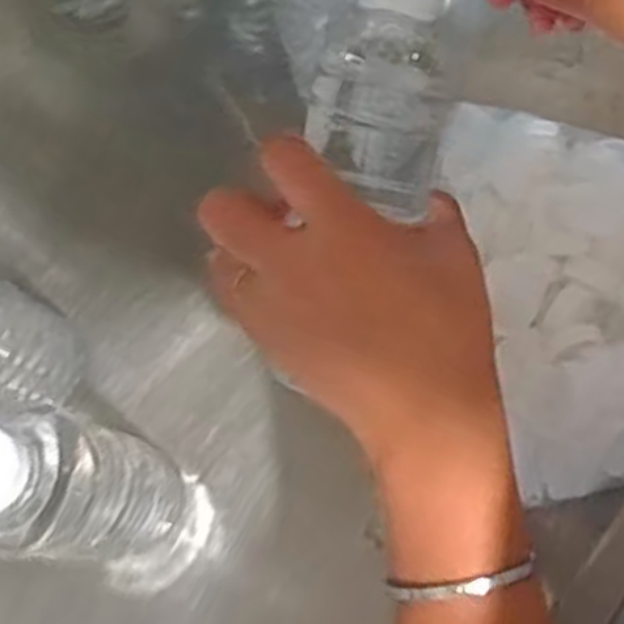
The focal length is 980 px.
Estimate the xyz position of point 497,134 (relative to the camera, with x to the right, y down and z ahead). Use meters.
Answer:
(0.101, -0.096, 0.516)

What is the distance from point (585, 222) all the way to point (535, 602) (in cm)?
19.1

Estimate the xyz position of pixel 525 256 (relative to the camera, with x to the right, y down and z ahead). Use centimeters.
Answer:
(10.4, -2.7, 47.0)

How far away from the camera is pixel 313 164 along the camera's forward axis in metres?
0.36

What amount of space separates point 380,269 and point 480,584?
11.6cm

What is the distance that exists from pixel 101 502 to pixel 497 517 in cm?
23.8

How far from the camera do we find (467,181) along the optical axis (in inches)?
19.43

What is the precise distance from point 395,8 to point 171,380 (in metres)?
0.27

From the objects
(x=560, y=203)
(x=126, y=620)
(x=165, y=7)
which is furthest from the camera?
(x=165, y=7)

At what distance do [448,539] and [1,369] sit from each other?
248mm

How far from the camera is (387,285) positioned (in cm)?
36.4

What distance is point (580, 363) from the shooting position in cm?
43.8

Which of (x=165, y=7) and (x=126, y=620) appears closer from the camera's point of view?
(x=126, y=620)

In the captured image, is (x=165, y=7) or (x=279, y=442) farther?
(x=165, y=7)

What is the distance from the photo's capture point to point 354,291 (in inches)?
14.24

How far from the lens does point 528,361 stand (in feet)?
1.47

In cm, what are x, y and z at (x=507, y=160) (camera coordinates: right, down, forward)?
(10.2, -7.9, 49.6)

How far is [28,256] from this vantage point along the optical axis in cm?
72.3

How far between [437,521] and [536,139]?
0.23m

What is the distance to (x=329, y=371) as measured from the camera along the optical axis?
0.37 m

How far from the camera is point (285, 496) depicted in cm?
53.6

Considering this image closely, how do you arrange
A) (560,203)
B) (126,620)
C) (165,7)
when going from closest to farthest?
(560,203)
(126,620)
(165,7)
